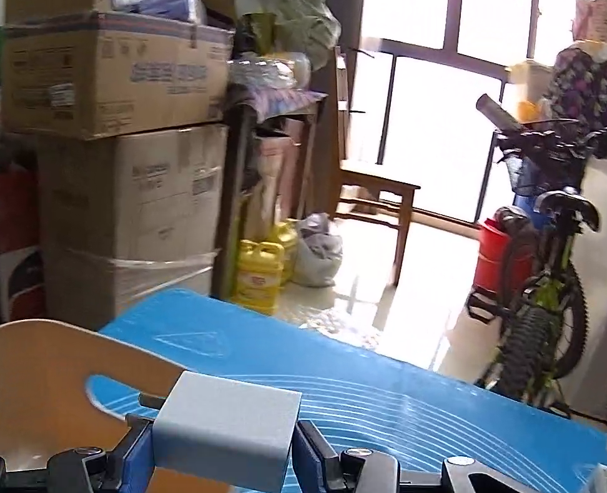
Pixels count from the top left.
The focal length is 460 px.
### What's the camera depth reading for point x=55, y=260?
The camera is 94.4 centimetres from point x=55, y=260.

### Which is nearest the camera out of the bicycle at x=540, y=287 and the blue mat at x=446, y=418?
The blue mat is closer.

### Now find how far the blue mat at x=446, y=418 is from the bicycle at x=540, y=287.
Just about 56.4 centimetres.

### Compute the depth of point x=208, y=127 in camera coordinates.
Close to 109.1 centimetres.

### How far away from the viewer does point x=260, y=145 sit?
That's 145.9 centimetres.

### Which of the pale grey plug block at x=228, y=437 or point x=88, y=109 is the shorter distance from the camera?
The closer one is the pale grey plug block at x=228, y=437.

